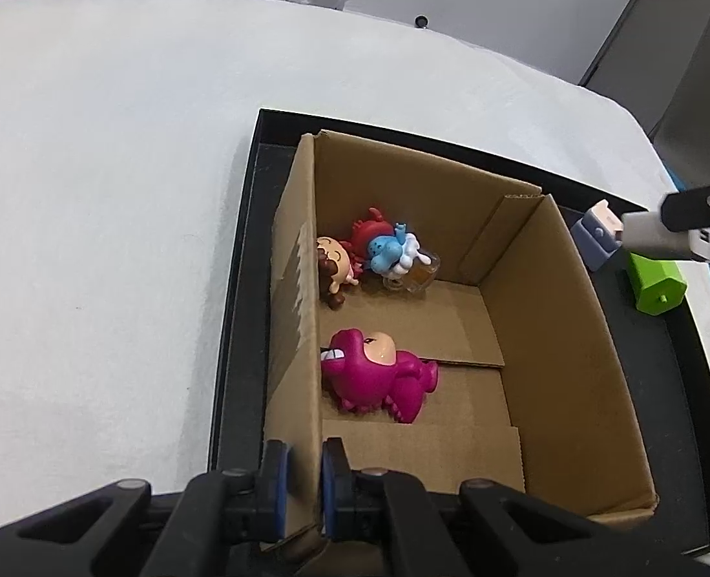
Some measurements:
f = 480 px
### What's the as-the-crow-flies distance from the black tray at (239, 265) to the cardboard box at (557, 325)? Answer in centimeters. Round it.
20 centimeters.

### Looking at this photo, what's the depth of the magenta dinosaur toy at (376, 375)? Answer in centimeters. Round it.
24 centimeters.

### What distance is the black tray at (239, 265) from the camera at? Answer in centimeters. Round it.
31 centimeters.

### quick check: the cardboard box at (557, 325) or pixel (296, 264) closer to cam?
Pixel (296, 264).

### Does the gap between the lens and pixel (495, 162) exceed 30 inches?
No.

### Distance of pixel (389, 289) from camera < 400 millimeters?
Yes.

